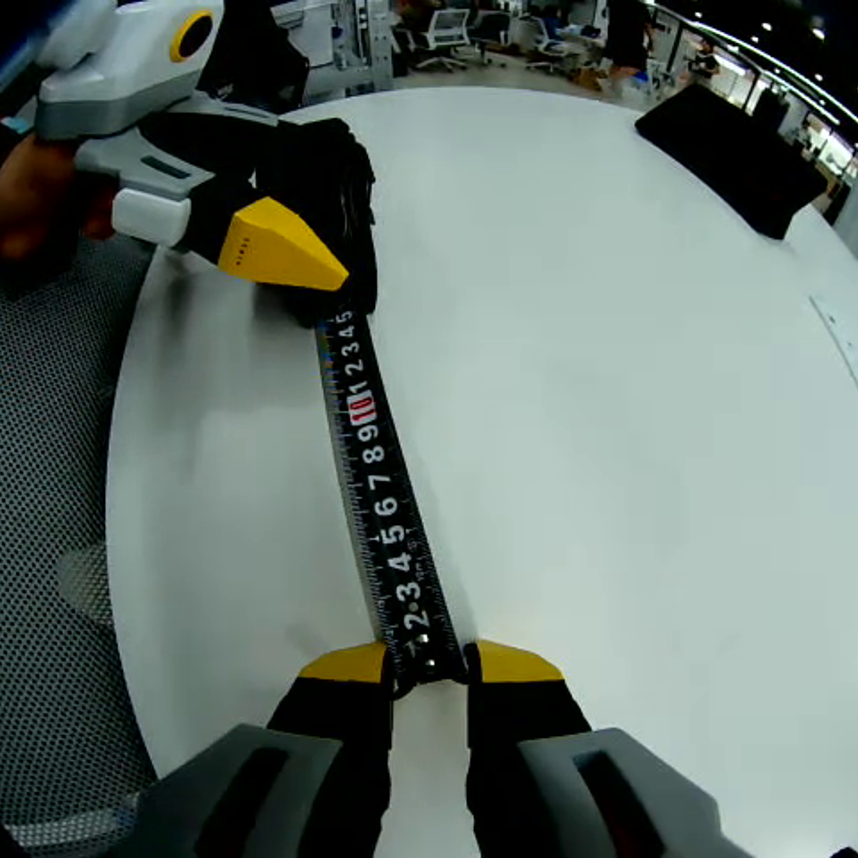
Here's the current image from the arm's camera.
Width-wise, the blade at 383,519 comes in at 2 cm.
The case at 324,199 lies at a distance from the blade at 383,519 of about 14 cm.
